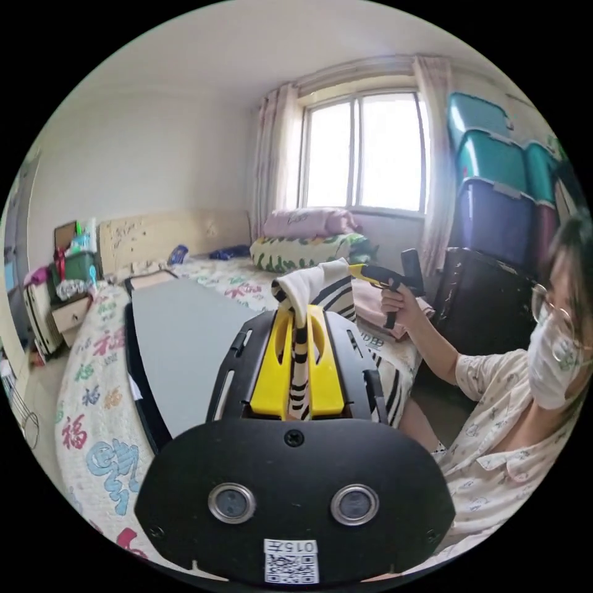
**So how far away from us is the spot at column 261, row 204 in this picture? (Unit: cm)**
198.6

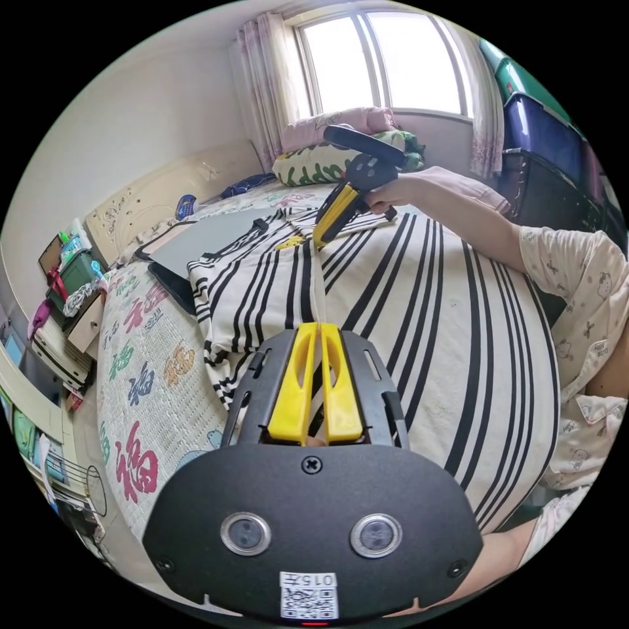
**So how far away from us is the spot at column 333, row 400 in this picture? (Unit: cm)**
7.2

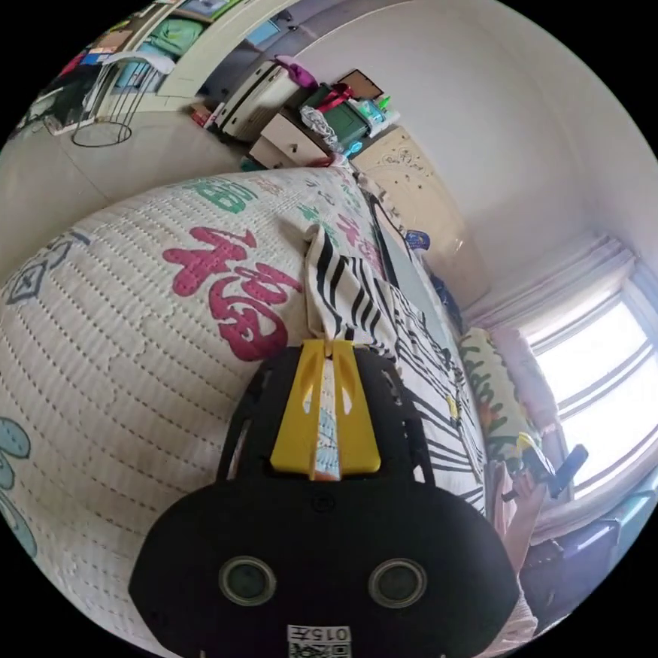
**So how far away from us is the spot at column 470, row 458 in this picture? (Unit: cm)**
39.7

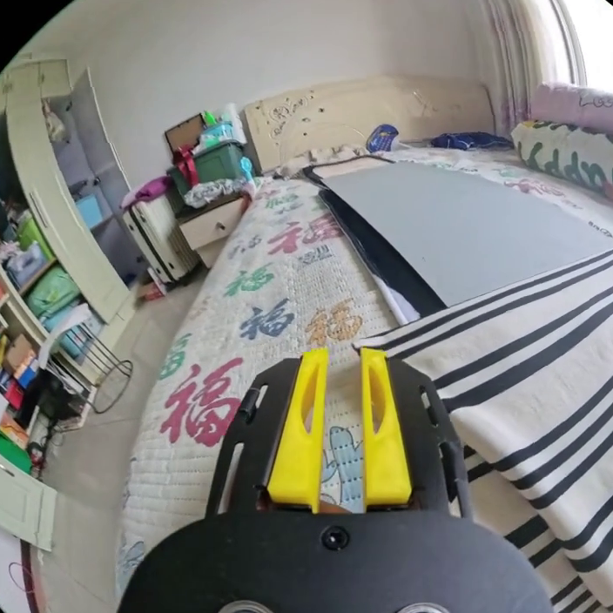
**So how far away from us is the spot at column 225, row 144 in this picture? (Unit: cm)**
145.7

